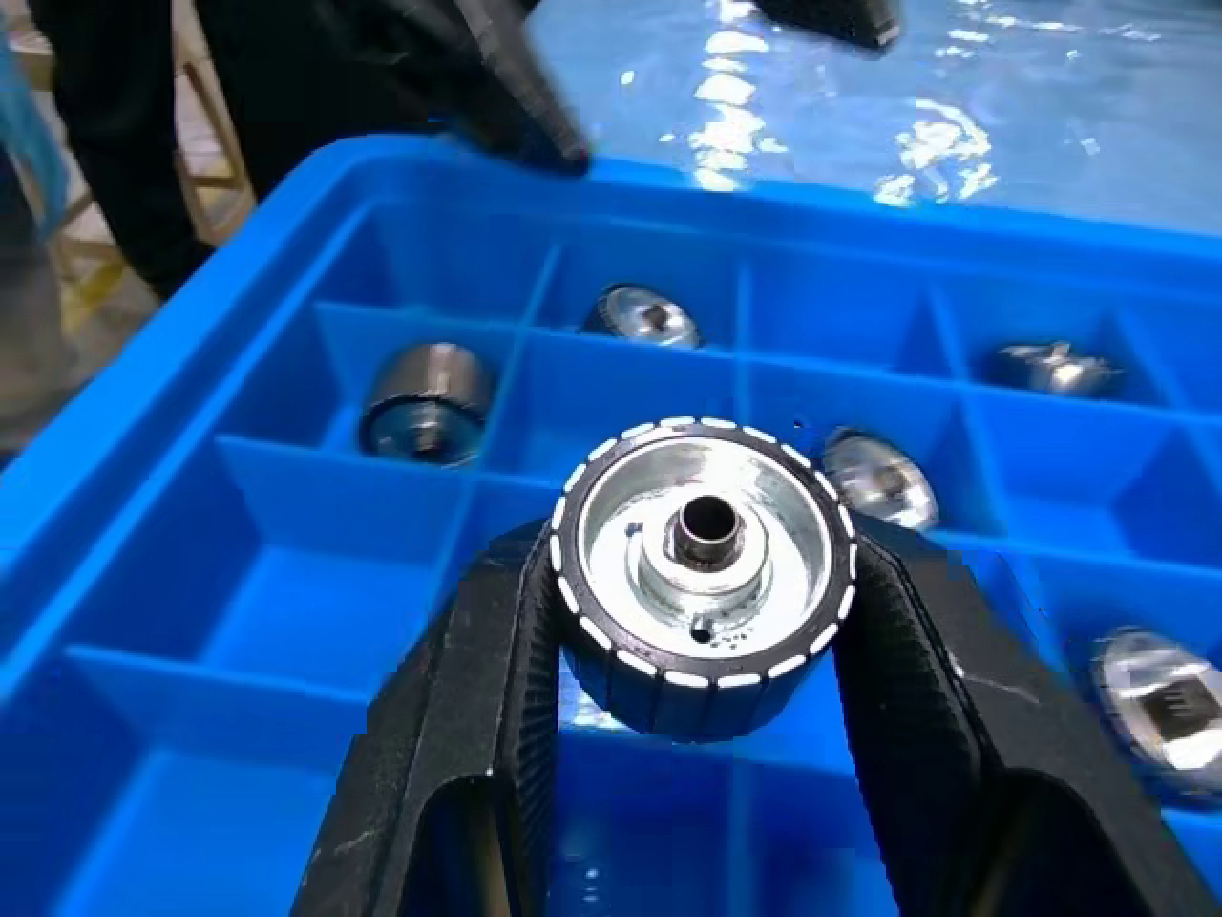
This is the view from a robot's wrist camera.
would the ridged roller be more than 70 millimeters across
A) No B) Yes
A)
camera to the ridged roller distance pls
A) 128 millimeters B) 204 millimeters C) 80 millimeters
C)
